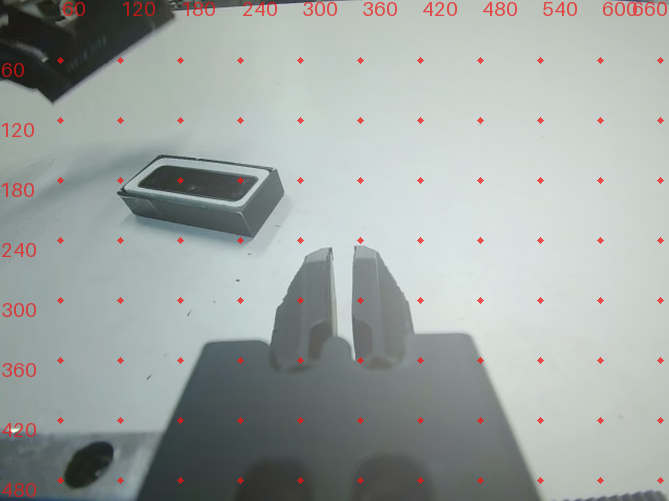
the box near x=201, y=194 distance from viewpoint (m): 0.206
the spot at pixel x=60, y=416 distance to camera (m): 0.143
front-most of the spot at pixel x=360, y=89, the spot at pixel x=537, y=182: spot at pixel x=537, y=182
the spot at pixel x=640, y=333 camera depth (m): 0.140
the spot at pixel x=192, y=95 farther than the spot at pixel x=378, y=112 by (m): 0.082
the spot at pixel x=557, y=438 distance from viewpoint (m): 0.119
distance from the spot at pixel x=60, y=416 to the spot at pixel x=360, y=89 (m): 0.358
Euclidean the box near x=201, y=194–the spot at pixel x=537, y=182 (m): 0.227
